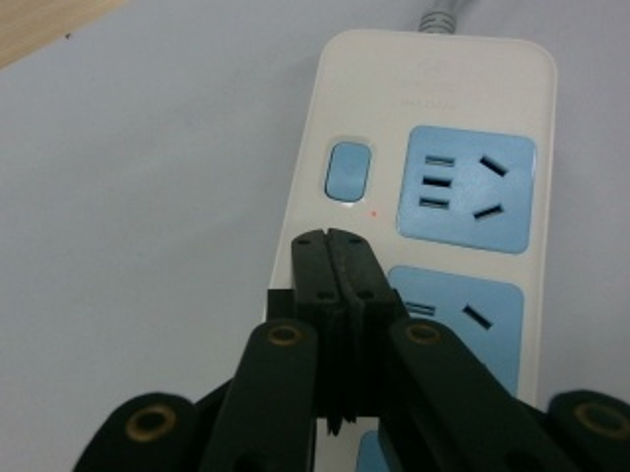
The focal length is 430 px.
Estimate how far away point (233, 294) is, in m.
0.15
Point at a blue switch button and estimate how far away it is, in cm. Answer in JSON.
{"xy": [351, 152], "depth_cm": 12.5}
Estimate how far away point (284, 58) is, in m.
0.17
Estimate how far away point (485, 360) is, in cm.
10.4
